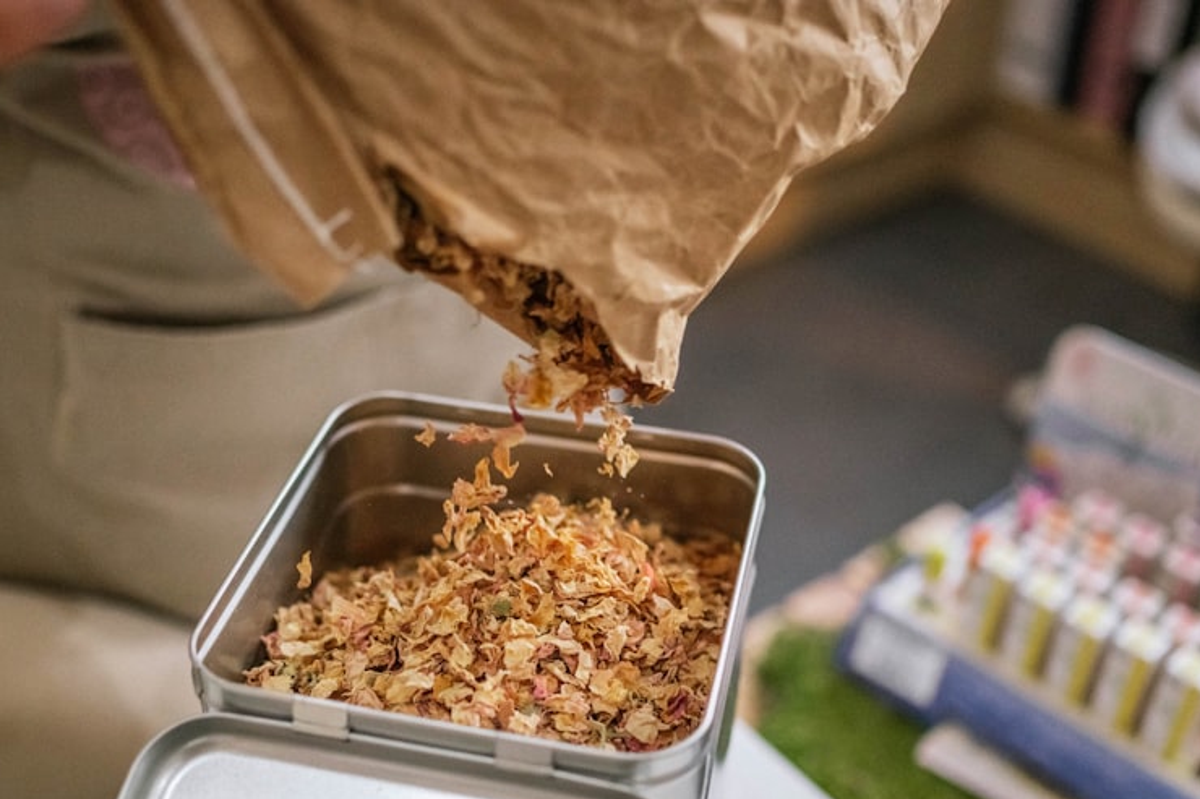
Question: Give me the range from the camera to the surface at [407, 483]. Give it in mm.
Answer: 545 millimetres

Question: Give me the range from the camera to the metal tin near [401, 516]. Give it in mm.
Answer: 548 millimetres

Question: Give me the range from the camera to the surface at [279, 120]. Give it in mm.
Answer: 430 millimetres

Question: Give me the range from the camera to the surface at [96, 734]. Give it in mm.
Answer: 720 millimetres

